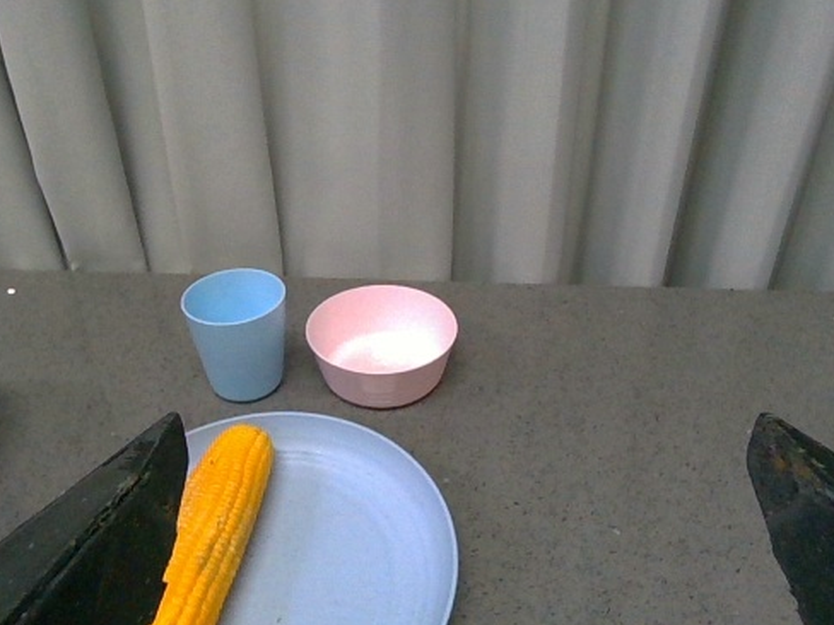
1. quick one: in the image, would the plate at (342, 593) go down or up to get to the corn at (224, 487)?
up
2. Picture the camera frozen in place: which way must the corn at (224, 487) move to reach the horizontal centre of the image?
right
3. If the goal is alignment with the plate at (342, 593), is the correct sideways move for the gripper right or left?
left
